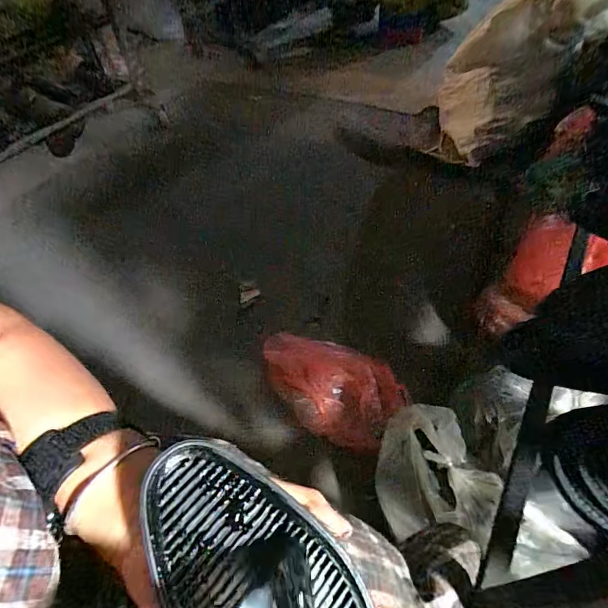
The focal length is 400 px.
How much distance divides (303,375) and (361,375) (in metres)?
0.128

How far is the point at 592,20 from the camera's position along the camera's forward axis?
1.083 meters

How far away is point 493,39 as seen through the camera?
4.069 feet

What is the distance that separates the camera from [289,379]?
2.915 feet

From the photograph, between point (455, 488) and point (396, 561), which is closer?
point (396, 561)

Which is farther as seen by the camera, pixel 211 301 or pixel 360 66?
pixel 360 66

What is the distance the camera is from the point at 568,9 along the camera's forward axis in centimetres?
110.8

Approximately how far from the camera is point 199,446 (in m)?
0.229

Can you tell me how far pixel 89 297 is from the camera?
90.4 centimetres

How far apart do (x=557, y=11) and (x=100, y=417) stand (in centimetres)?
149.1

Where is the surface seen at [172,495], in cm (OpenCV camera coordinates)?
(-7.3, 10.6, 22.1)

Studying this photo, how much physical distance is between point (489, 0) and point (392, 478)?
1447mm

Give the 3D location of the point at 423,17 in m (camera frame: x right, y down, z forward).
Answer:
(0.412, -0.991, 1.378)

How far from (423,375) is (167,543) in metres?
0.786

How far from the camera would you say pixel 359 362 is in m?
0.865

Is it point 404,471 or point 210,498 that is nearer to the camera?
point 210,498

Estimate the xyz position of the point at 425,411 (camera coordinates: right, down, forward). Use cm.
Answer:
(20.9, 18.6, 68.9)

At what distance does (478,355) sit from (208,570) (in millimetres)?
797

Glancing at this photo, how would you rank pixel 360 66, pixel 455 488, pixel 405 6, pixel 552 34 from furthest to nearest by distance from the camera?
pixel 360 66
pixel 405 6
pixel 552 34
pixel 455 488

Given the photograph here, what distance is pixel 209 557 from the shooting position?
0.700 ft

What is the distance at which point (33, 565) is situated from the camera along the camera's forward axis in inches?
8.08

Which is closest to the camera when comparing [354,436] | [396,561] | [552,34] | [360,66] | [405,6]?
[396,561]

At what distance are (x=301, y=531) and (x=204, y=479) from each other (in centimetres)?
6.3
